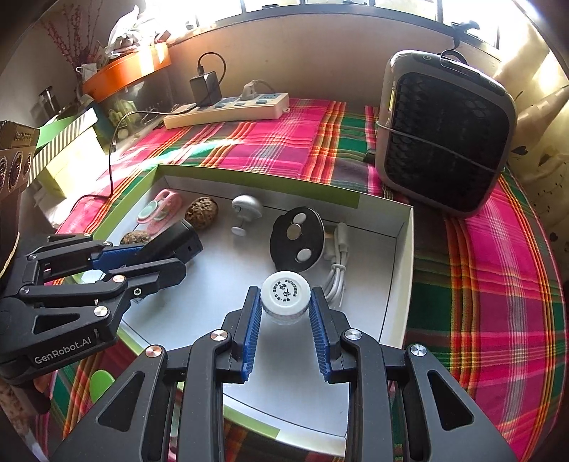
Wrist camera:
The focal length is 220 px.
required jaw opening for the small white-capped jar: 1 inch
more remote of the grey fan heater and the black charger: The black charger
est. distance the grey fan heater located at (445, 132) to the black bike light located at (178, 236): 8 inches
